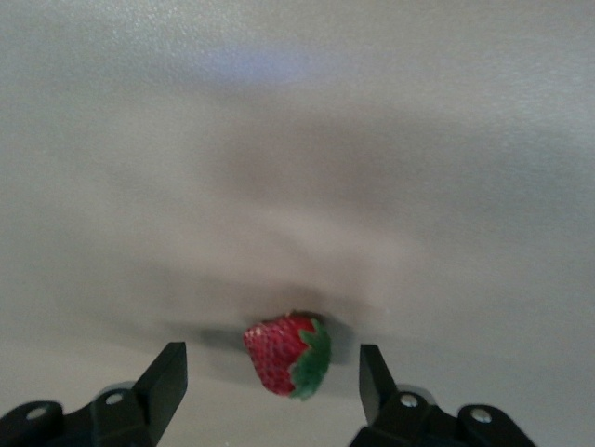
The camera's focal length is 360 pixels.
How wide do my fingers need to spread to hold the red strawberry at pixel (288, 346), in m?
0.031 metres
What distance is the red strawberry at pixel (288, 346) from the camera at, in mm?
137 millimetres from the camera.
